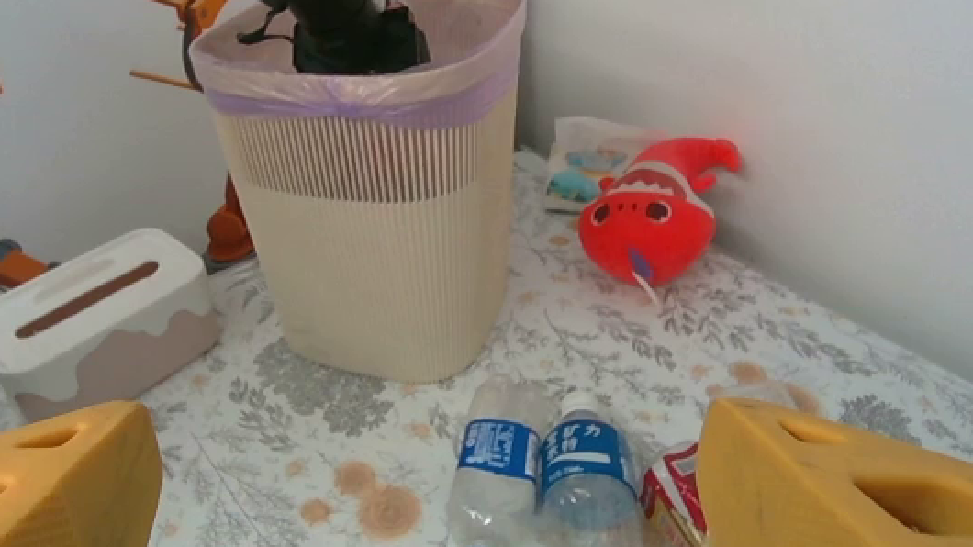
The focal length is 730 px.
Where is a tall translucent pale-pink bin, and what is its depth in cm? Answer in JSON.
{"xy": [371, 178], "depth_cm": 52.5}
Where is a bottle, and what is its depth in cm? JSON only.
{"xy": [592, 514], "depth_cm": 45.9}
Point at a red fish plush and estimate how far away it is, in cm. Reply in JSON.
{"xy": [648, 228], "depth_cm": 68.8}
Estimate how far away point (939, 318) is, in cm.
65.0
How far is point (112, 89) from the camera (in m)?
0.74
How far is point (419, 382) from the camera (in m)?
0.64
